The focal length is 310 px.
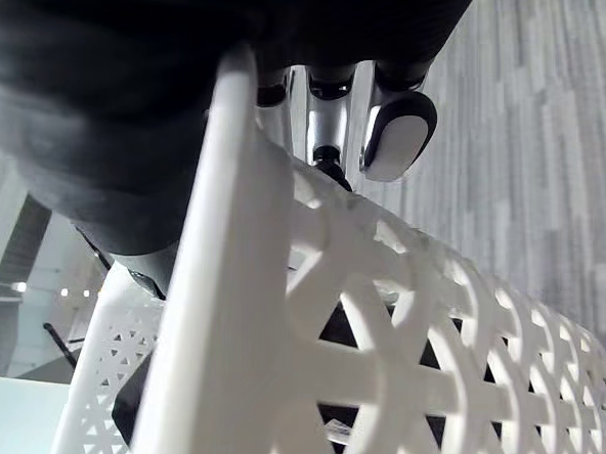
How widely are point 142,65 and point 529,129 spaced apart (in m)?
1.009

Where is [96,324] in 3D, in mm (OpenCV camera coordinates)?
(-150, 71, 217)

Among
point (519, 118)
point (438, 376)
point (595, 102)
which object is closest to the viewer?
point (438, 376)

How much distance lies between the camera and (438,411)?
0.080 meters

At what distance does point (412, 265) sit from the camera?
0.093 metres

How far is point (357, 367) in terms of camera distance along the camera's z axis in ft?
0.199

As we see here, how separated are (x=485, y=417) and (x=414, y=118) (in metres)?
0.099

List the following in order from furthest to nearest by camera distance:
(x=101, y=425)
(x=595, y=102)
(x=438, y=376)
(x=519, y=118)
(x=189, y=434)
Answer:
(x=519, y=118) > (x=595, y=102) > (x=101, y=425) > (x=438, y=376) > (x=189, y=434)

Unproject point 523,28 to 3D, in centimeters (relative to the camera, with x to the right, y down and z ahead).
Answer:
(61.2, -55.3, 89.6)

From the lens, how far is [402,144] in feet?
0.406

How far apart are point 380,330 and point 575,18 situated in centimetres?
106.0

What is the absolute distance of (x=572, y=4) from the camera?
766 millimetres

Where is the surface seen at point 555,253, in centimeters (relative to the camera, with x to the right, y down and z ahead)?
(55.5, 5.8, 70.6)

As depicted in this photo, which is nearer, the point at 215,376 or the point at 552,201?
the point at 215,376

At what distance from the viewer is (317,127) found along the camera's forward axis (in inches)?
5.27

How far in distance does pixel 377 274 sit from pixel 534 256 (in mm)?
850

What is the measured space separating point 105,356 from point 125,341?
0.58 inches

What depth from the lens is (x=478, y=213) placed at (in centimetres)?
92.5

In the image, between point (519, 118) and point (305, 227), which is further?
point (519, 118)

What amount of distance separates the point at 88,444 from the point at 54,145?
0.238m

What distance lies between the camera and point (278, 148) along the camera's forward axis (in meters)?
0.062

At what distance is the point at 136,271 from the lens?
66 millimetres

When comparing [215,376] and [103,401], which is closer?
[215,376]
